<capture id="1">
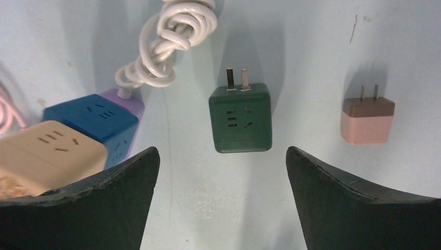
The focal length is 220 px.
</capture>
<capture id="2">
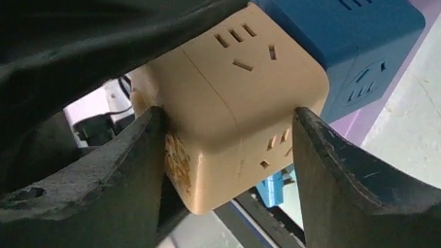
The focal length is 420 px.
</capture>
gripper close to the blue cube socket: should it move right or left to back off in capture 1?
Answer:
right
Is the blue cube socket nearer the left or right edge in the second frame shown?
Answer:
right
